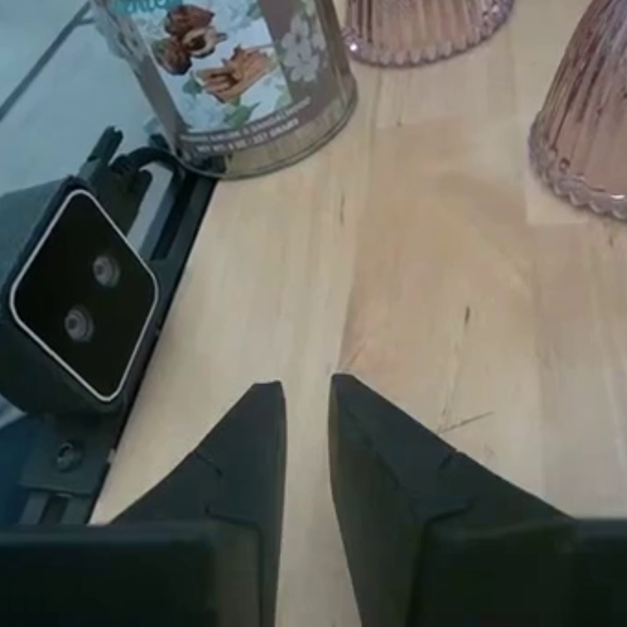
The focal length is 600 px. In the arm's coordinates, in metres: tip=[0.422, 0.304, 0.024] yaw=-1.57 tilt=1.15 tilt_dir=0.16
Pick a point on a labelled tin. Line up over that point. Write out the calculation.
Labelled tin: pixel (224, 47)
Going straight down, the gripper lands at: (351, 484)
Error right in the picture ≈ -0.015 m
Error up in the picture ≈ 0.123 m
Picture right, in the arm's axes = (cos(yaw), sin(yaw)) = (cos(-1.57), sin(-1.57)) = (0.001, -1.000)
Picture up, in the arm's axes = (-sin(yaw), cos(yaw)) = (1.000, 0.001)
Move = error right × picture right + error up × picture up = -0.015 × (0.001, -1.000) + 0.123 × (1.000, 0.001) = (0.123, 0.015) m
New position = tip + move = (0.422, 0.304) + (0.123, 0.015) = (0.545, 0.319) m
Length of the move = √(0.123² + 0.015²) = 0.124 m
Lined up before the move (within 0.02 m)? 0.124 ≥ 0.02, so no
